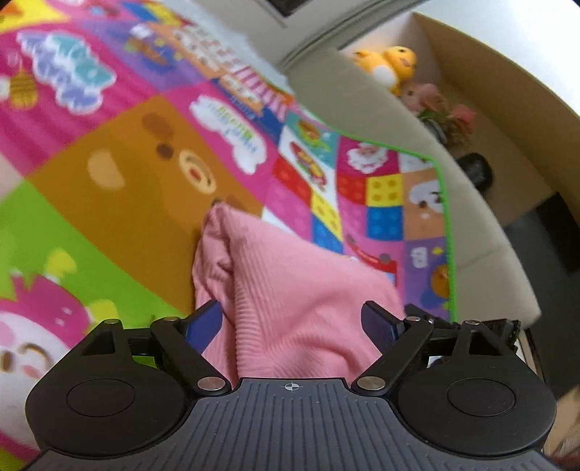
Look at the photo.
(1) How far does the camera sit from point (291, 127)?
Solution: 0.684 metres
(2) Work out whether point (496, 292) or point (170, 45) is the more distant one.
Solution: Point (496, 292)
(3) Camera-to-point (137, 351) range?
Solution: 0.078 metres
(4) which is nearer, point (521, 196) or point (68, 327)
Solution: Point (68, 327)
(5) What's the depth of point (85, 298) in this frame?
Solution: 0.112 metres
